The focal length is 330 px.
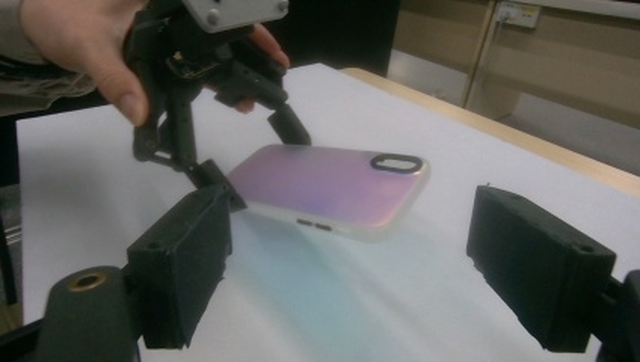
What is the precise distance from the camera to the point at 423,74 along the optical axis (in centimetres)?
250.0

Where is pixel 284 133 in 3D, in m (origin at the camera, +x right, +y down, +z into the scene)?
(-0.028, -0.038, 0.263)

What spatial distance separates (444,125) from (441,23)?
4.914 ft

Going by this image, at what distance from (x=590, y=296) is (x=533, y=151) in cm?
46.0

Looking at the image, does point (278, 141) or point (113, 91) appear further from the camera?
point (278, 141)

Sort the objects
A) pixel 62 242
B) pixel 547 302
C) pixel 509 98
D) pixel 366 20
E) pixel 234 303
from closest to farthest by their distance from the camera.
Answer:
1. pixel 547 302
2. pixel 234 303
3. pixel 62 242
4. pixel 366 20
5. pixel 509 98

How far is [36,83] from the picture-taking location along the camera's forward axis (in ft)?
0.75

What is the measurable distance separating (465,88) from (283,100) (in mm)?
1723

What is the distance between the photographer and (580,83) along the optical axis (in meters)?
1.34

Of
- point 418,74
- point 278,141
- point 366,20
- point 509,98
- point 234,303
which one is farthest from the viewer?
point 418,74

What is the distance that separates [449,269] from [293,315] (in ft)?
0.41

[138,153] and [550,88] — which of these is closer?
[138,153]

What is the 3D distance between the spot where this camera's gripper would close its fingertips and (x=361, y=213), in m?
0.06

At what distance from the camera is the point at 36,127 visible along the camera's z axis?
0.42 m

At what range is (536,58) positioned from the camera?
4.671ft

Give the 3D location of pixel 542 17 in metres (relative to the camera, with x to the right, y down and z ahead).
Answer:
(0.919, -0.679, 1.345)

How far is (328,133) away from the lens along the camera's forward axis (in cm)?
43.2

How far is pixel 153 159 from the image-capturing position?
7.47 inches

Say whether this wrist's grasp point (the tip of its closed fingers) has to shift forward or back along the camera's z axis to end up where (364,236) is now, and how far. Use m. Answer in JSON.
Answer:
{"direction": "forward", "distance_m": 0.053}

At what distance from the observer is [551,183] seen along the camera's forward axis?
0.35m

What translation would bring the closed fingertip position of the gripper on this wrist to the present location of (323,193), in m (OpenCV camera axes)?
(-0.007, 0.001, 0.084)

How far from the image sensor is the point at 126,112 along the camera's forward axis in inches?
6.98

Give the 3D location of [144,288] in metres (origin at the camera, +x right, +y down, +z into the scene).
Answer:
(-0.035, 0.021, 0.064)

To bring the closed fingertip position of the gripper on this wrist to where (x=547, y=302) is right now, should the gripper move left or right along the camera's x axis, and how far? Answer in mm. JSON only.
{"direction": "right", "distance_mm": 40}

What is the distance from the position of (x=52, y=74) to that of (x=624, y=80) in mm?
1696

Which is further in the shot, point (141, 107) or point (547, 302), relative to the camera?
point (141, 107)

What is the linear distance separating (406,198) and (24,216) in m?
0.33
